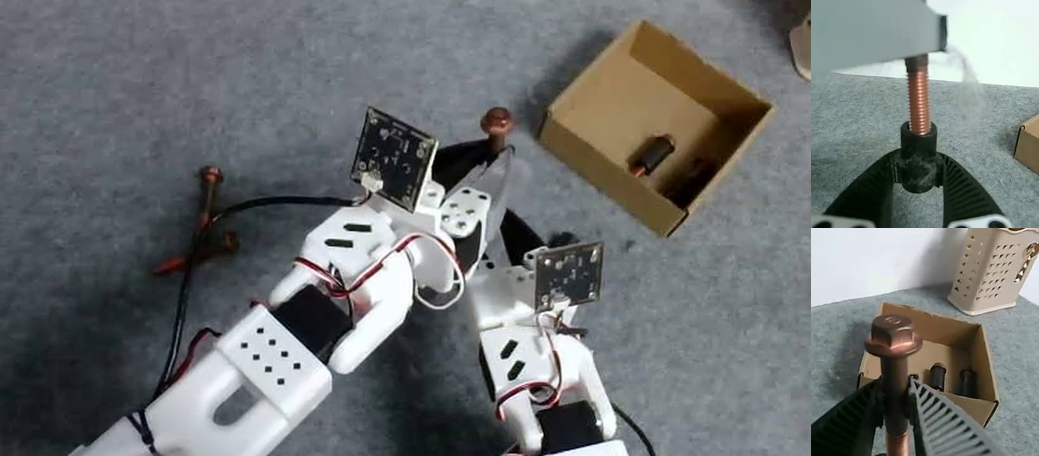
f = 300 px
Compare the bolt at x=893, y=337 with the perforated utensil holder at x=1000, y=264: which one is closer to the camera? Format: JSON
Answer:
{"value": "bolt"}
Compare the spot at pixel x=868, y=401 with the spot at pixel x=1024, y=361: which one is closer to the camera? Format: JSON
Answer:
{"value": "spot at pixel x=868, y=401"}
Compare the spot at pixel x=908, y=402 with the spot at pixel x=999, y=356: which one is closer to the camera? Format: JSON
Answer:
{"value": "spot at pixel x=908, y=402"}
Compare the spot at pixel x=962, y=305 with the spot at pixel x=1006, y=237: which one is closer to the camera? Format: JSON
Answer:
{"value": "spot at pixel x=1006, y=237"}
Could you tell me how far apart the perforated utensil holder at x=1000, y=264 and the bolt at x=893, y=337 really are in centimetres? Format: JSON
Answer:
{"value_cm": 42.9}
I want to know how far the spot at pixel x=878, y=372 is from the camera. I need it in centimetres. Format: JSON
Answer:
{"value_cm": 38.2}
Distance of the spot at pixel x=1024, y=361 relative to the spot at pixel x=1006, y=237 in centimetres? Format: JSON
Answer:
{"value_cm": 18.9}
